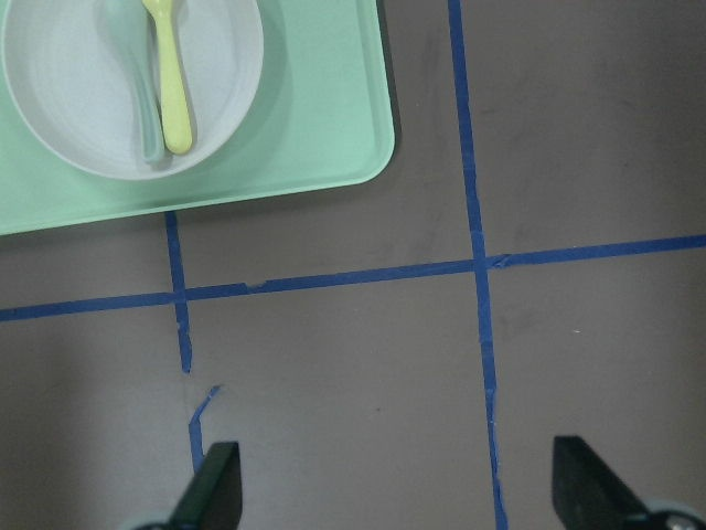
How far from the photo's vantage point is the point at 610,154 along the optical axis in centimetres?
40.8

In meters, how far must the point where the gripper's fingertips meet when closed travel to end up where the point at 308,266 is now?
0.266

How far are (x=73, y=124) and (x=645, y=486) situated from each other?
1.800 feet

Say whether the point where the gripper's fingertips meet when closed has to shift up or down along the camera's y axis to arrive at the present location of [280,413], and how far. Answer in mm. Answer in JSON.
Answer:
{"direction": "down", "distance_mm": 61}

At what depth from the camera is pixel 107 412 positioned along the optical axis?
421 mm

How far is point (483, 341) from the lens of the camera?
0.415 meters

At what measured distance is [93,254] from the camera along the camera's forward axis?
1.369 feet

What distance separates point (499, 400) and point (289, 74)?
1.020ft

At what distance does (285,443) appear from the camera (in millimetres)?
419

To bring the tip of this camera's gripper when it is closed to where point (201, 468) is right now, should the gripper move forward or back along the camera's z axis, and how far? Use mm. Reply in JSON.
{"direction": "back", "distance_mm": 31}

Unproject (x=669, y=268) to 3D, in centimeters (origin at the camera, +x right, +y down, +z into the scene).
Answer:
(25.3, 0.1, 41.1)

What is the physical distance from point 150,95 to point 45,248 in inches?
5.99

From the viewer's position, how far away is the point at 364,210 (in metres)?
0.412

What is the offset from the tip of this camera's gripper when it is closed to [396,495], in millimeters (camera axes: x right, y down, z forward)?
(22, 129, 259)

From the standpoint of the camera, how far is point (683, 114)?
15.98 inches

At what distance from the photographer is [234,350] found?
1.371ft

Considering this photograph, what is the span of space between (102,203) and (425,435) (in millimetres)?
322

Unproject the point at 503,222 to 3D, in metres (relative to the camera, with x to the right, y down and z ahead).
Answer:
(0.120, -0.036, 0.411)

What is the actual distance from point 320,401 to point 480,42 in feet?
1.034

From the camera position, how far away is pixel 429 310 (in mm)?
414

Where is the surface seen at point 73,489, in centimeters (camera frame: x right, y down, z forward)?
(-23.4, 18.4, 42.3)

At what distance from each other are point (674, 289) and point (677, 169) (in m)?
0.096
